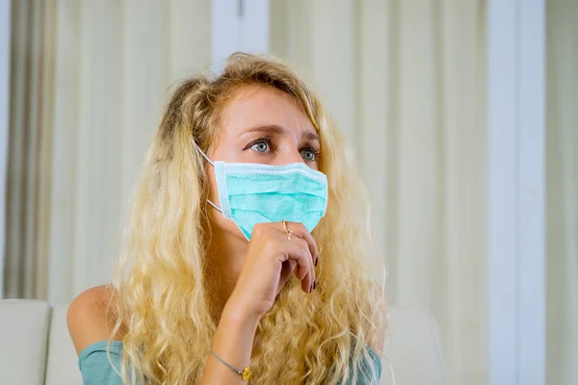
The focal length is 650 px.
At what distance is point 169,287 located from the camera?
141 cm

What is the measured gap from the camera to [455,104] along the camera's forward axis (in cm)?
257

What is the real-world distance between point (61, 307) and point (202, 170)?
568 mm

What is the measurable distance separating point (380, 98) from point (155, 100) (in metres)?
0.86

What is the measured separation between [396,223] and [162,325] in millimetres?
1336

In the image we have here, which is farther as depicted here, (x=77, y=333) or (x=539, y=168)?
(x=539, y=168)

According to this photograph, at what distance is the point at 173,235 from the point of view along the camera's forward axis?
141 centimetres

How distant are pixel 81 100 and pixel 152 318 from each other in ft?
4.14

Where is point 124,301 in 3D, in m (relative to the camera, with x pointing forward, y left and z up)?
(1.44, 0.36, -0.24)

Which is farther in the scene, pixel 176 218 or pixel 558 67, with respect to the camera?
pixel 558 67

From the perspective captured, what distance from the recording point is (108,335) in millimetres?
1383

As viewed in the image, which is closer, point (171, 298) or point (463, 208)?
point (171, 298)

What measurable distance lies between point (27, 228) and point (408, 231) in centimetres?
142

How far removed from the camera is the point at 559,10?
8.93 feet

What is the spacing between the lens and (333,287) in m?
1.53

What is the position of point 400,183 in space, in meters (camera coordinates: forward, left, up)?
(2.52, -0.43, 0.04)

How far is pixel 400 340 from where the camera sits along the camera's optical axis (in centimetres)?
171

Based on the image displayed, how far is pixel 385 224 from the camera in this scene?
251cm

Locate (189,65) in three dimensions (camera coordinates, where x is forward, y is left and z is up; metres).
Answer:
(2.45, 0.37, 0.47)

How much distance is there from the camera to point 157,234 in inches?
56.9

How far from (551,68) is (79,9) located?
189 centimetres
